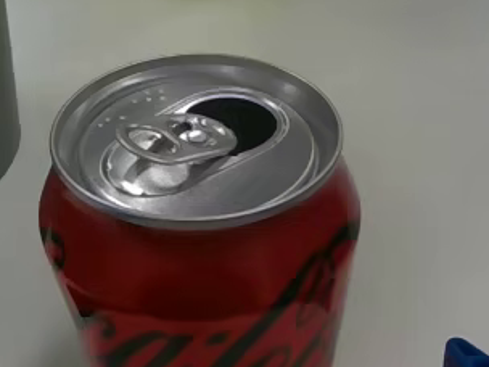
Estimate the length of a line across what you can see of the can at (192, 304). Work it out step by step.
True size: about 5.4 cm
Edges: (80, 331), (351, 267)
Size in the image = sqrt((351 - 80)^2 + (331 - 267)^2) = 278 px
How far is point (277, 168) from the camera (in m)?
0.115
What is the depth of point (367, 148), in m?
0.329
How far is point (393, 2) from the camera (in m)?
0.470
